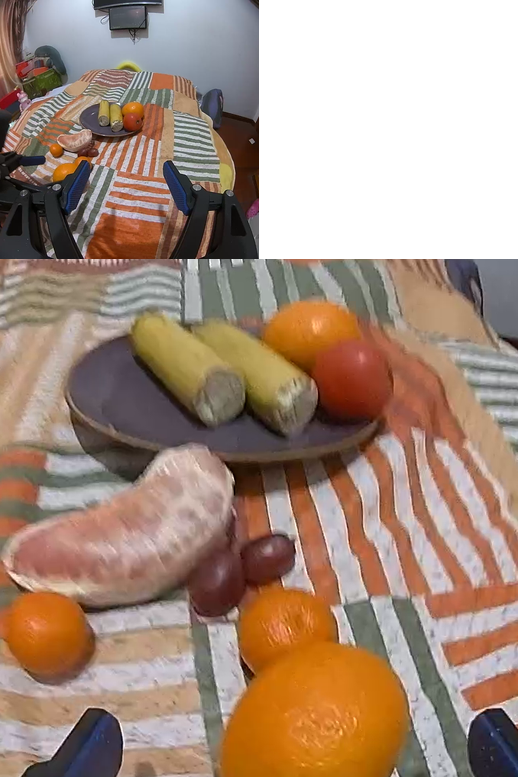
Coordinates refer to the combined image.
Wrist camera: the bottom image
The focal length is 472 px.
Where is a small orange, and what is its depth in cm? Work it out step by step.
Pixel: (288, 626)
Edges: (237, 639), (326, 603)
Span in the image = sqrt((326 - 237)^2 + (639 - 603)^2) = 96 px
Physical span: about 3.5 cm
Distance = focal length * physical span / span in the image = 472 * 3.5 / 96 = 17.2 cm
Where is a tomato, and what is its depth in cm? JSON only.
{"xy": [353, 378], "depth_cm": 24.4}
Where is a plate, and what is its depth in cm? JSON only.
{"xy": [112, 399], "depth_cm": 24.5}
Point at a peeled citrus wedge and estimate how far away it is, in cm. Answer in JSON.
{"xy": [131, 544], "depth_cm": 17.8}
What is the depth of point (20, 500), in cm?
20.4
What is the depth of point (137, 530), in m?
0.180
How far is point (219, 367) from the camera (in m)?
0.230
